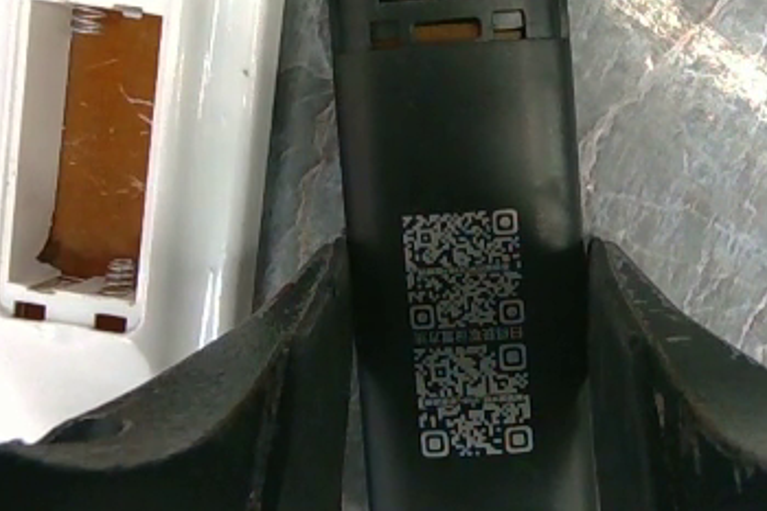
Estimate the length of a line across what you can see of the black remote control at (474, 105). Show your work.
True size ≈ 3.8 cm
Endpoints: (339, 115), (573, 98)
Size in the image = √((573 − 339)² + (115 − 98)²) = 235 px
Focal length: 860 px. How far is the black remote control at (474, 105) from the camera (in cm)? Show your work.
Distance = focal length × true size / size in the image = 860 × 3.8 / 235 = 13.9 cm
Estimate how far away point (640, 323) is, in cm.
10.7
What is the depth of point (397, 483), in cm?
14.1
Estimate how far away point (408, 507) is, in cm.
14.1
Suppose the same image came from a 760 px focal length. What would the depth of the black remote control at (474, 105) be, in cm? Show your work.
Distance = focal length × true size / size in the image = 760 × 3.8 / 235 = 12.3 cm
